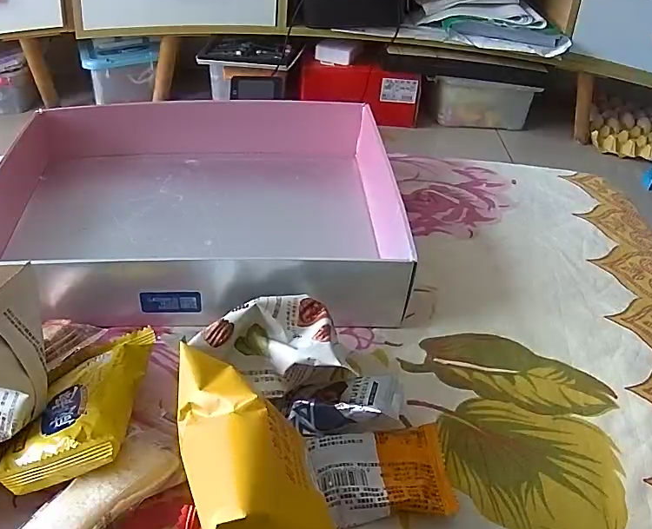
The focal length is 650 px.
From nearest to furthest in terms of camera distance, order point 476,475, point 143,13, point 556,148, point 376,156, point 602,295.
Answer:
point 476,475
point 602,295
point 376,156
point 143,13
point 556,148

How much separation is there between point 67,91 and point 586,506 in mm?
1310

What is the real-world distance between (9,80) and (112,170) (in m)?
0.954

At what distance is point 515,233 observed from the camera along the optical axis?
44.8 centimetres

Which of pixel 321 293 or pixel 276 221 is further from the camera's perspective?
pixel 276 221

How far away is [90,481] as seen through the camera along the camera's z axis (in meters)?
0.236

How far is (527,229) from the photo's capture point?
45.2 cm

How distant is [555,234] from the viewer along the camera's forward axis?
453 mm

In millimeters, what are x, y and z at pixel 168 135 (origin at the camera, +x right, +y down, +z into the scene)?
(-118, -101, 480)

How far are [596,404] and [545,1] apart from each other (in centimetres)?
111.8

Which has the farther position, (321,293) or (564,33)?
(564,33)

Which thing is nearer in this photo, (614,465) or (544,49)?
(614,465)

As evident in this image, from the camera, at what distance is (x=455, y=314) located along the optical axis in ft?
1.222

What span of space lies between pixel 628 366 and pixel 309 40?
103.8 cm

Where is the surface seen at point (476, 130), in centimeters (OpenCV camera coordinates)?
(31.3, -28.7, 131.4)

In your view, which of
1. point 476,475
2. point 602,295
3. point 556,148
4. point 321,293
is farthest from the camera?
point 556,148

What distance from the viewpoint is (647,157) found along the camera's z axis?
132.2 centimetres

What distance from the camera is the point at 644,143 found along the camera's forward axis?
4.359 ft

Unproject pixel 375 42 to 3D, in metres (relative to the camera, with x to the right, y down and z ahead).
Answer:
(0.099, -0.439, 1.220)

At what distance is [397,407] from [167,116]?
30.0 cm

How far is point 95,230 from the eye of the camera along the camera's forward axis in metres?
0.408

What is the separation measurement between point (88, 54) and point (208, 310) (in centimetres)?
107.0

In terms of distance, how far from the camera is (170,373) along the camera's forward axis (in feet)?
1.038
